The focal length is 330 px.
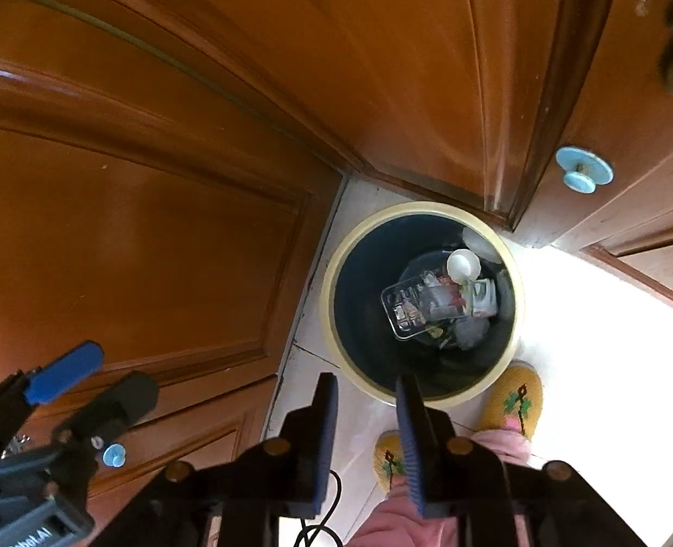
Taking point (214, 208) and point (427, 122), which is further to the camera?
point (214, 208)

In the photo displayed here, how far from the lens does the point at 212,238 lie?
38.2cm

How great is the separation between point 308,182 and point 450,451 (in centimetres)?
48.7

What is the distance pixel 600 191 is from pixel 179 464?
245mm

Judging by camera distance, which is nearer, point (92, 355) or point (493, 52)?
point (493, 52)

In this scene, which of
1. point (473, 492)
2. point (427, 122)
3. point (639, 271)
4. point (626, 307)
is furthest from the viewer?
point (626, 307)

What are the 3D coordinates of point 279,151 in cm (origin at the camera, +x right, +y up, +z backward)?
(-7.9, 16.5, -42.5)

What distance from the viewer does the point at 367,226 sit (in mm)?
385

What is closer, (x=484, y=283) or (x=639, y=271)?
(x=639, y=271)

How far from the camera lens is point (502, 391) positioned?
0.49 m

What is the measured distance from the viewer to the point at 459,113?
18.3 cm

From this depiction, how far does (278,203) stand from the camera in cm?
47.3

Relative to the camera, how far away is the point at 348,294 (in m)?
0.45

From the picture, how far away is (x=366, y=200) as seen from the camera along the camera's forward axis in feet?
2.05

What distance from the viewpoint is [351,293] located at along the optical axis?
0.46 meters

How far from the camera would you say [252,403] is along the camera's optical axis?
0.59 meters

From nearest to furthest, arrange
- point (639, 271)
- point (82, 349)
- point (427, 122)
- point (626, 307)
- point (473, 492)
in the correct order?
point (473, 492) < point (82, 349) < point (427, 122) < point (639, 271) < point (626, 307)

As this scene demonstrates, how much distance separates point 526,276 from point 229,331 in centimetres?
48.7

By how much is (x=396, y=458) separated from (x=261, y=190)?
20.67 inches

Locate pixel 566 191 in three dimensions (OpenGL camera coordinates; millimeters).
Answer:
(156, 60, -183)

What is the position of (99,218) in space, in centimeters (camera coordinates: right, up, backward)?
(-21.3, 5.2, -23.9)

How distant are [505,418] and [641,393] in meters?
0.29

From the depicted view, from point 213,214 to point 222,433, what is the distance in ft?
1.28
